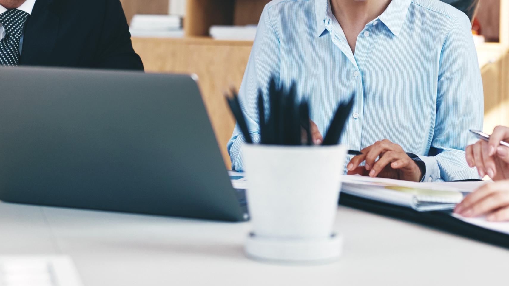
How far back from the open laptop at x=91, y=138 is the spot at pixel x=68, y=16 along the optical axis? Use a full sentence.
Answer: Relative to the camera, the spot at pixel x=68, y=16 is deeper than the open laptop at x=91, y=138 by 3.4 ft.
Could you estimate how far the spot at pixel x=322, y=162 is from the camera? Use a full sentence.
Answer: The range from the camera to the spot at pixel x=322, y=162 is 2.7 ft.
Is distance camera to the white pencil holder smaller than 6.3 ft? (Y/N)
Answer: Y
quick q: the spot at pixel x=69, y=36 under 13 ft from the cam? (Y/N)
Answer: Y
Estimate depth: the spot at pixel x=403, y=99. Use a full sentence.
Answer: The distance between the lens and the spot at pixel x=403, y=99 is 6.9 ft.
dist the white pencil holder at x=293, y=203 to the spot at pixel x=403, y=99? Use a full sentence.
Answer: Between the white pencil holder at x=293, y=203 and the spot at pixel x=403, y=99, the distance is 4.2 ft.
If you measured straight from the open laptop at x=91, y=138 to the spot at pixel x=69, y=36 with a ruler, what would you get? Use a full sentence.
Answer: The segment joining the open laptop at x=91, y=138 and the spot at pixel x=69, y=36 has a length of 3.6 ft.
